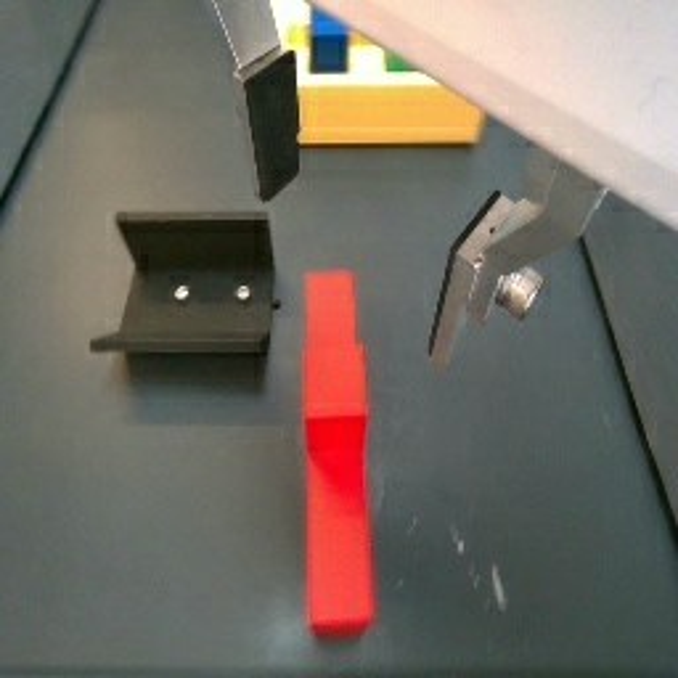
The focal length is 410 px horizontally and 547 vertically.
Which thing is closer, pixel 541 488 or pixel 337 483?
pixel 337 483

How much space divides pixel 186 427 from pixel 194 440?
1.0 centimetres

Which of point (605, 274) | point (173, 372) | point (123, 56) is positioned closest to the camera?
point (173, 372)

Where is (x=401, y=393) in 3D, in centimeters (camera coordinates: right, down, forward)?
(5.3, 3.1, 31.2)

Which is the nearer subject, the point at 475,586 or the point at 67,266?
the point at 475,586

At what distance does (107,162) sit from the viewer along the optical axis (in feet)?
1.359

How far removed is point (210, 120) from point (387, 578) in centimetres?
38.0

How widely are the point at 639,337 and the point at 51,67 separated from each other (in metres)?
0.610

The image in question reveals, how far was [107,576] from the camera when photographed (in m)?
0.259

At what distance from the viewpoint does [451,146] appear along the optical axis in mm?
424

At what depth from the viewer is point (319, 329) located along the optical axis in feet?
0.835

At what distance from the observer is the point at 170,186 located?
15.80 inches

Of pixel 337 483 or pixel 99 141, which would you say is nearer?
pixel 337 483

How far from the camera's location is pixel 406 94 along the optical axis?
38.5cm

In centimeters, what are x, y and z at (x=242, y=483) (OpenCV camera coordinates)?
(-6.1, 7.5, 28.4)

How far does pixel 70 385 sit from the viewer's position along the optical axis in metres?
0.314

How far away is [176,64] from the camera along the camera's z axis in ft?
1.583

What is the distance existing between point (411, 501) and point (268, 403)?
0.115 meters

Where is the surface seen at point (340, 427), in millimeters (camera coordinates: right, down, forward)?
(4, 33, 204)

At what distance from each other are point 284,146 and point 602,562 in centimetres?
27.3

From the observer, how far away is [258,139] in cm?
16.1

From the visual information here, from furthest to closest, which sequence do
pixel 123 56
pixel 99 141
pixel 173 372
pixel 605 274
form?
pixel 123 56 > pixel 99 141 > pixel 605 274 > pixel 173 372

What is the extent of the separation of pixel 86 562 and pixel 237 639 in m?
0.106
